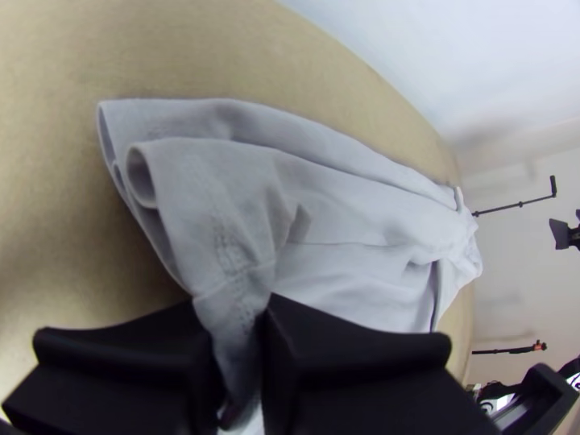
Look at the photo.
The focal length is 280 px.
Question: Is the spot at pixel (163, 38) less than 2 inches from the camera?
Answer: No

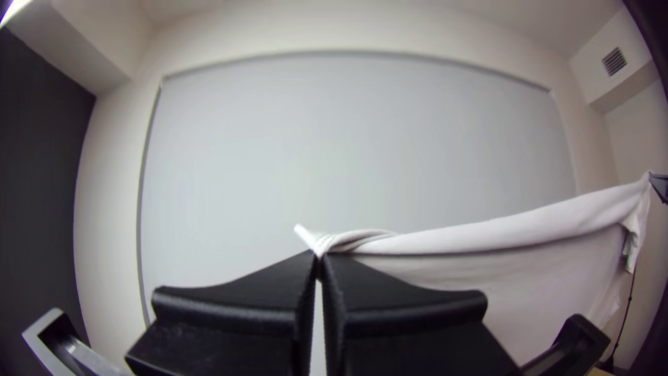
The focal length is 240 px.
Question: Is the spot at pixel (163, 283) less than 60 inches from the camera?
Answer: Yes

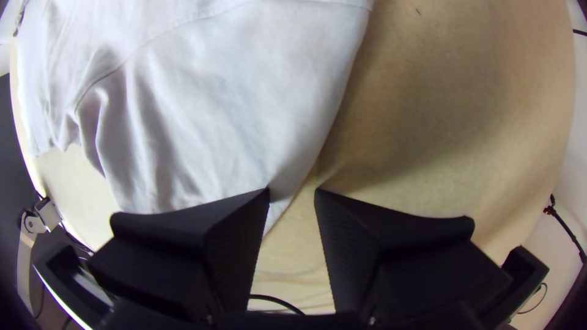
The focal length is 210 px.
Question: Is the spot at pixel (145, 158) less than 9 inches from the camera?
Answer: Yes

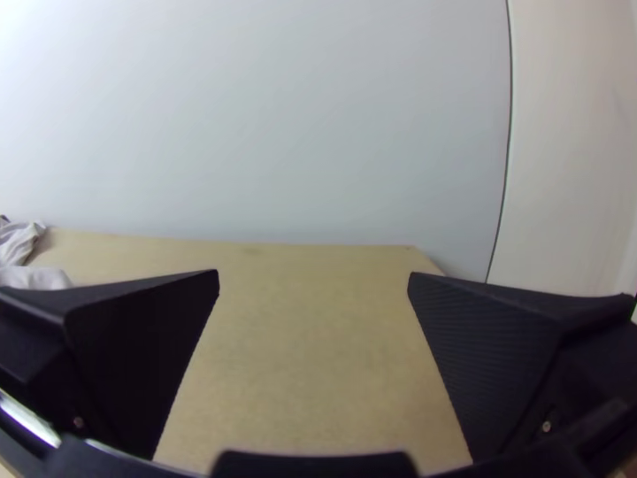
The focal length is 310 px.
Question: Is the spot at pixel (79, 258) less than 38 inches from the camera?
Answer: Yes

